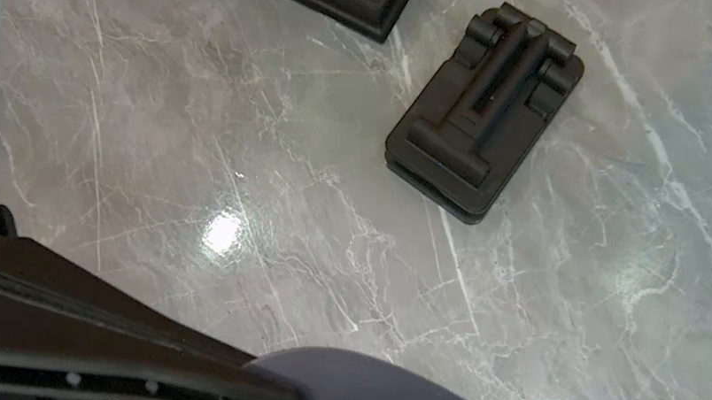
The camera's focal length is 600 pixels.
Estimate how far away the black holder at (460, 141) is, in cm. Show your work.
Physical size ≈ 6.8 cm
Edge pixels: (434, 74), (533, 143)
Apparent size = √((533 - 434)² + (143 - 74)²) = 121 px
Depth = focal length × physical size / apparent size = 600 × 6.8 / 121 = 33.7 cm
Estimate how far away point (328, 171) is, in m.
0.37
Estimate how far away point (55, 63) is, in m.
0.42
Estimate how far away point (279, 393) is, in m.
0.13
